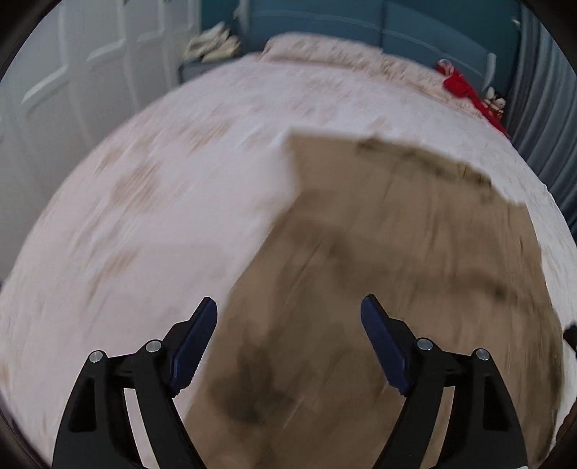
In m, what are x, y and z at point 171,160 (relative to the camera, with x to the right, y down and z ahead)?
(-0.185, -0.128, 0.300)

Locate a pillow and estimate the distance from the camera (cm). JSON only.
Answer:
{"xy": [325, 51], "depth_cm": 83.9}

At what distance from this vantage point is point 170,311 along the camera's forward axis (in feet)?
0.569

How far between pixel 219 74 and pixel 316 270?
86.1 centimetres

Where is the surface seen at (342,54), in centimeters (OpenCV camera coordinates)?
(27.4, -98.7, 84.2)

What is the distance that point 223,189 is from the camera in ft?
0.875

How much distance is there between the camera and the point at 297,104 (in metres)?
0.458

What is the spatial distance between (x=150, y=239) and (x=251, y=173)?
0.156 m

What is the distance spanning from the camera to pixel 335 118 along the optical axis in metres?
0.425

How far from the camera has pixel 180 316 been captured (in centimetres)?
17.3

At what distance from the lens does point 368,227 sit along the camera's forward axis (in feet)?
0.691

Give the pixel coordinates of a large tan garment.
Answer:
[388, 259]

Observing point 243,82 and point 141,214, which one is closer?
point 141,214

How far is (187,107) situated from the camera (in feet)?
1.422

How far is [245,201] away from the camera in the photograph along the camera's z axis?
25.8cm

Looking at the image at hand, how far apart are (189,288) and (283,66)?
100.4cm

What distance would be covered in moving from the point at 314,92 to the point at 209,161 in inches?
16.64

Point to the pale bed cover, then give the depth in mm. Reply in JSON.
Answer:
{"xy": [163, 188], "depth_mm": 263}

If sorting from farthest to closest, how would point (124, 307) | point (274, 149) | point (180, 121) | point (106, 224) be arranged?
point (180, 121) > point (274, 149) > point (106, 224) > point (124, 307)

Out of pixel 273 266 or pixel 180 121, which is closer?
pixel 273 266
